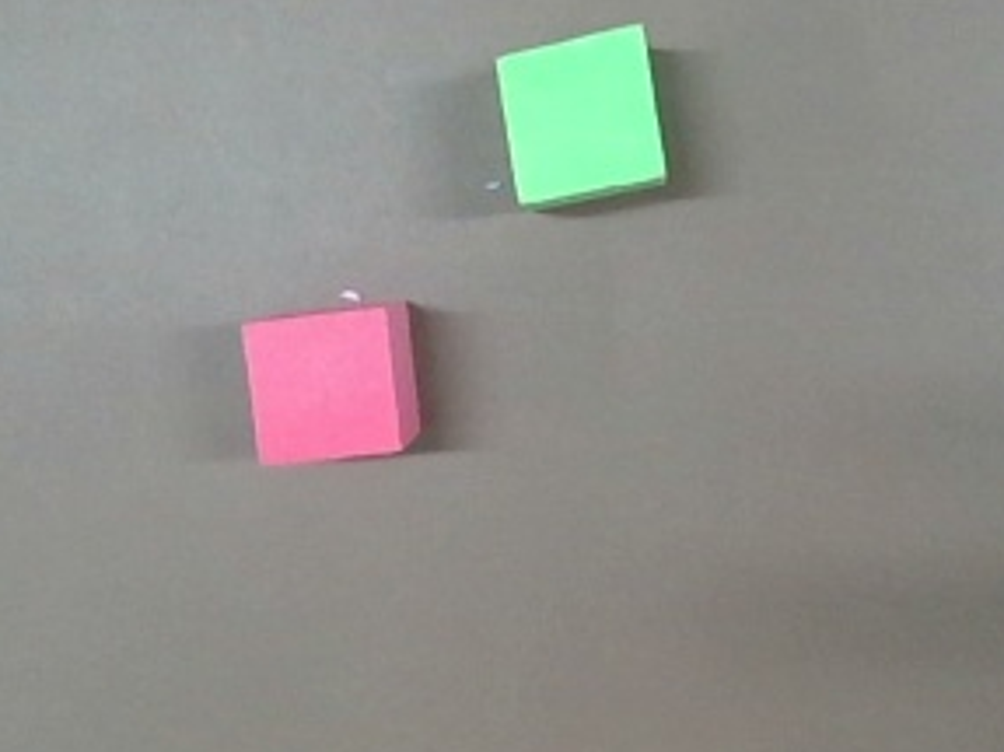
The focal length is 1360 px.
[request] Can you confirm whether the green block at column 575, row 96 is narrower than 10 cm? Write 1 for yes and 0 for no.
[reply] 1
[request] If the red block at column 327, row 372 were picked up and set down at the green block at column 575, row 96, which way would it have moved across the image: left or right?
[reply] Right.
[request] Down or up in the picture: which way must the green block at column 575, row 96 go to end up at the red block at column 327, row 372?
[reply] Down.
